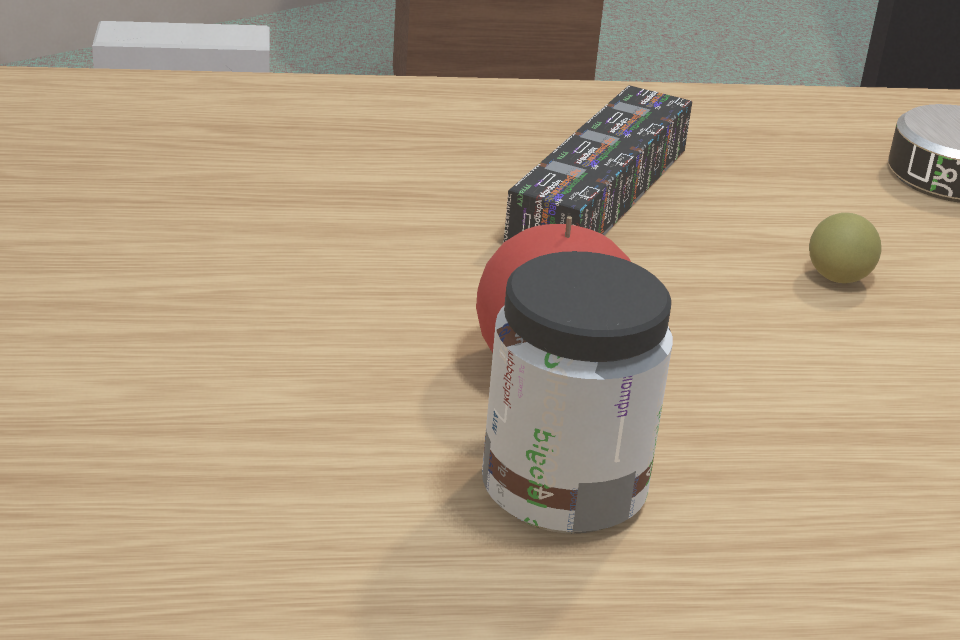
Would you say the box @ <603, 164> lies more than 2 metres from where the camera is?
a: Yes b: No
b
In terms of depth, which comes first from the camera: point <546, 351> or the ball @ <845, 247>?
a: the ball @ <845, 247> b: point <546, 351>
b
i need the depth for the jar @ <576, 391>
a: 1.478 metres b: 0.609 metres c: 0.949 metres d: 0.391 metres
b
